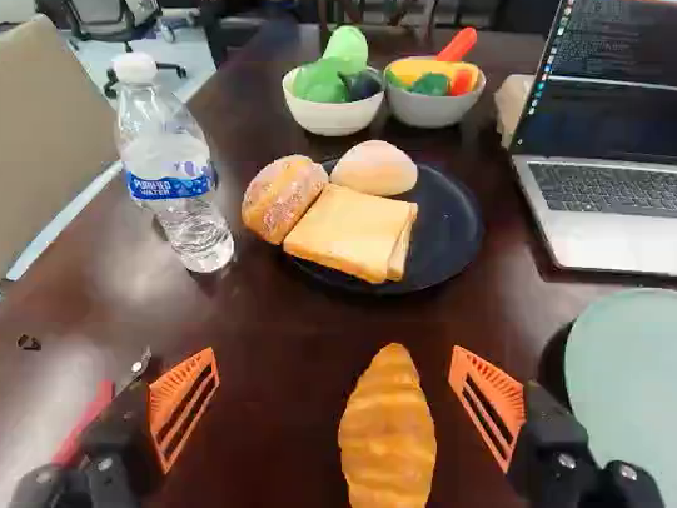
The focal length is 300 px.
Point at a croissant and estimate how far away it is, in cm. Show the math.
Position in the image: (387, 434)
Edges: (342, 462), (435, 449)
Span in pixels = √((435 − 342)² + (462 − 449)²) = 94 px
Physical span ≈ 6.2 cm
Depth = focal length × physical span / span in pixels = 300 × 6.2 / 94 = 19.8 cm
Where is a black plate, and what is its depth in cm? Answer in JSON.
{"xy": [448, 228], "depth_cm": 36.1}
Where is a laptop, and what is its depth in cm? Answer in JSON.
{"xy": [617, 140], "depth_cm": 40.9}
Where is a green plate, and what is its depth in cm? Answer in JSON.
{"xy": [642, 359], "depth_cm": 25.6}
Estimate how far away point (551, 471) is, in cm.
10.0
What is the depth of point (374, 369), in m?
0.23
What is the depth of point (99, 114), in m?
0.59
